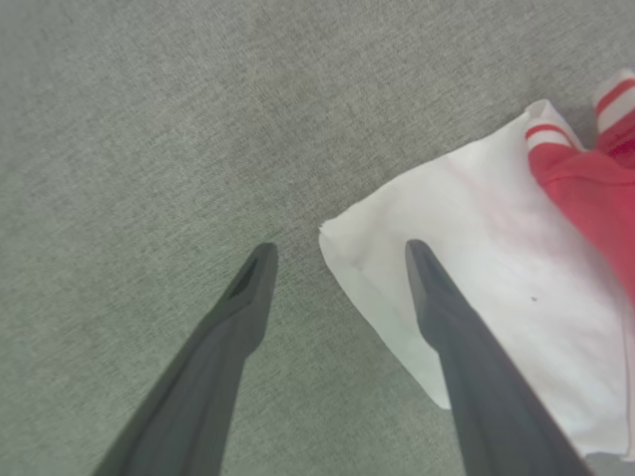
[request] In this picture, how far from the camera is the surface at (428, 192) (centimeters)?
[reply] 12.0
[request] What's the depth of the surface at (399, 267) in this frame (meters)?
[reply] 0.123
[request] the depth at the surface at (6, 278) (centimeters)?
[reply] 14.2
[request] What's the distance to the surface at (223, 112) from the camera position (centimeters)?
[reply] 12.9
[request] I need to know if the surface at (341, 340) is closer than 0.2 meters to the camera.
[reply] yes
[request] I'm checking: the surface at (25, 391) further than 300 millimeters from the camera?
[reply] no
